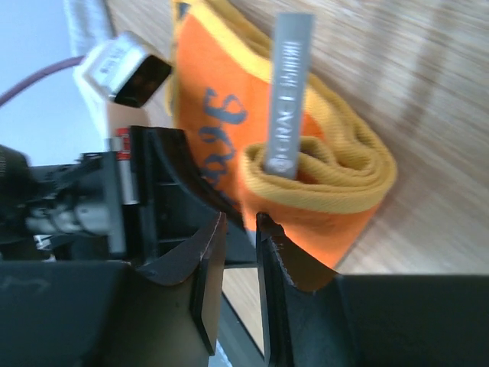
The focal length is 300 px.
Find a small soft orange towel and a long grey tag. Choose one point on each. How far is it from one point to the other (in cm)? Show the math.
Small soft orange towel: pixel (323, 209), depth ~ 12.1 cm
Long grey tag: pixel (293, 36), depth ~ 10.1 cm
Offset across the image ~ 6.2 cm
Depth offset = 12.1 - 10.1 = 2.0 cm
Total distance = sqrt(offset across the image**2 + depth offset**2) = sqrt(6.2**2 + 2.0**2) = 6.5 cm
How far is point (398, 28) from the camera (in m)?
0.11
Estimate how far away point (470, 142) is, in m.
0.10
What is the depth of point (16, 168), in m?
0.19
